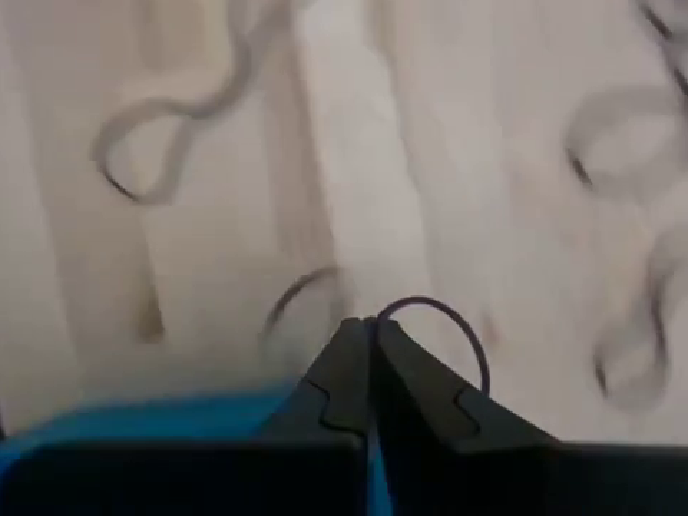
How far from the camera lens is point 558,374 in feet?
0.807

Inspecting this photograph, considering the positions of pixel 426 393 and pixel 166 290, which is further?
pixel 166 290

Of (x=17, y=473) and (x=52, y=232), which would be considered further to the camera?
(x=52, y=232)

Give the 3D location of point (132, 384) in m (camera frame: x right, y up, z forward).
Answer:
(-0.107, -0.064, 0.232)

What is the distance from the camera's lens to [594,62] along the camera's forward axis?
0.239 m

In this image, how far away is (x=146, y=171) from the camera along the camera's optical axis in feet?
0.745

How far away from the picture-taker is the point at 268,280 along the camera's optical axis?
0.234 metres

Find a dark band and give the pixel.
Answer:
(436, 323)

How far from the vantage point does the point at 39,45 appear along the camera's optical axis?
0.220 meters

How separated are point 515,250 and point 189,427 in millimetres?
178

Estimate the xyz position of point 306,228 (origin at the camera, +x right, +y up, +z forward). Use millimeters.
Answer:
(-19, 15, 234)

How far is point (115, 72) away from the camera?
223 mm

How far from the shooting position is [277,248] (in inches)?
9.19

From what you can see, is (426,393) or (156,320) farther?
(156,320)

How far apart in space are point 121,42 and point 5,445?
0.185 m

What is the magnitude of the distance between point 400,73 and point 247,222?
10.7cm

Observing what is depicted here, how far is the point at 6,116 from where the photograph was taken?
22.1cm
